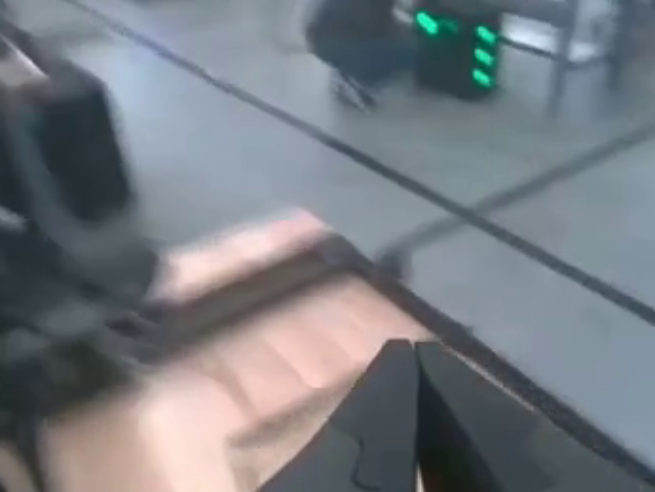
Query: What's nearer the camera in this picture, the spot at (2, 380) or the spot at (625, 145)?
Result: spot at (2, 380)
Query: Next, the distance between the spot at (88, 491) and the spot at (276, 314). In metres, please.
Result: 0.30
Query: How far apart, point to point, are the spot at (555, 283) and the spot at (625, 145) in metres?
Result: 1.30
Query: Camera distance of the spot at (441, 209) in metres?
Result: 2.67
